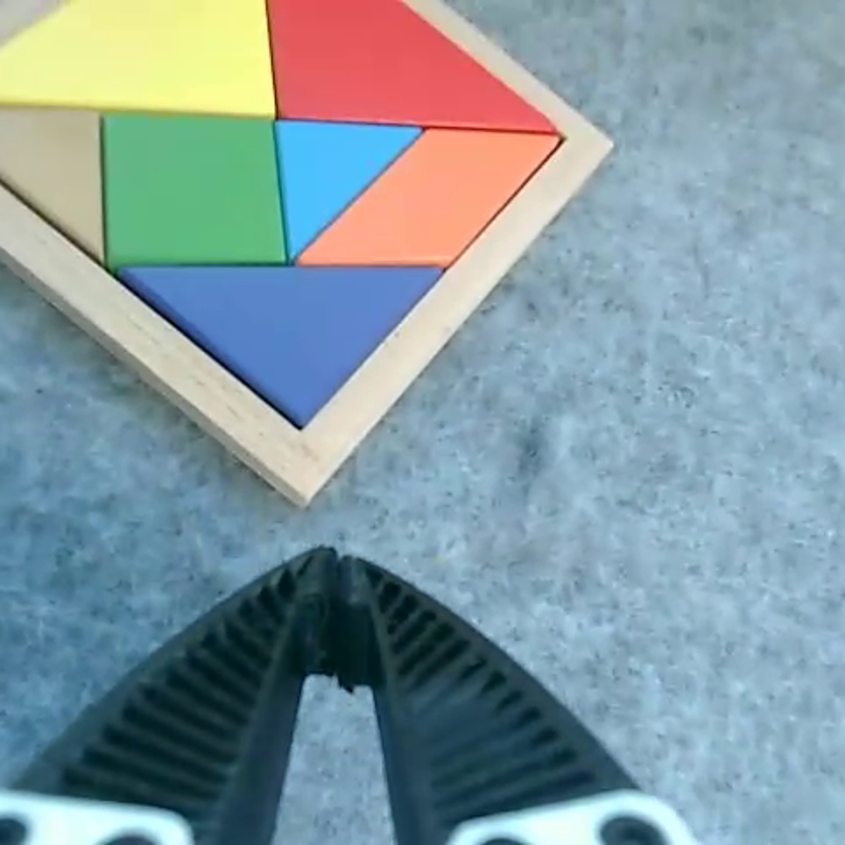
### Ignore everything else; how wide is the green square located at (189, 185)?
35 millimetres.

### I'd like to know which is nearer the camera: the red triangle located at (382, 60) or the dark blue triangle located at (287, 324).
The dark blue triangle.

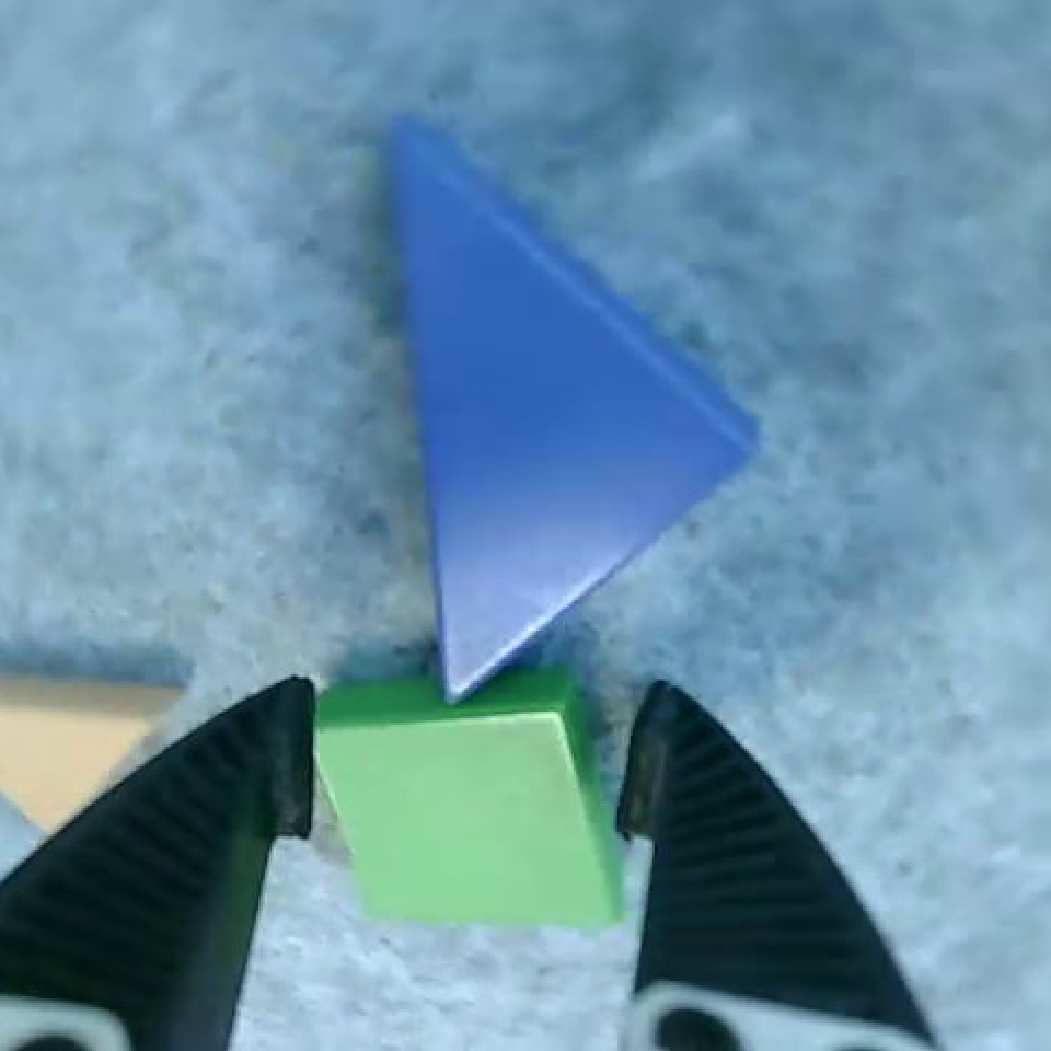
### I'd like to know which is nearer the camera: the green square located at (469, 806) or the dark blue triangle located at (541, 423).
The dark blue triangle.

